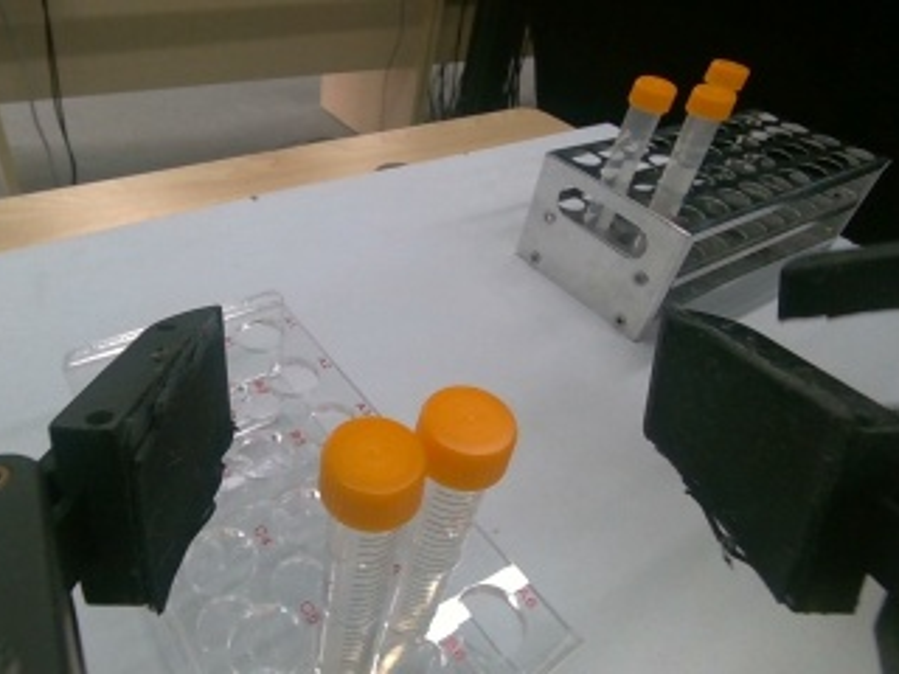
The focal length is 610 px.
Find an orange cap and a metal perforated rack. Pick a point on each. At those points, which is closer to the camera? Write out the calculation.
Orange cap: pixel (375, 459), depth ≈ 11.6 cm
Metal perforated rack: pixel (785, 181), depth ≈ 36.7 cm
Comparison: 11.6 < 36.7
Closer to the camera: orange cap
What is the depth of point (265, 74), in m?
1.58
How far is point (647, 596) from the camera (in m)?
0.23
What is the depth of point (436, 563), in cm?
14.9
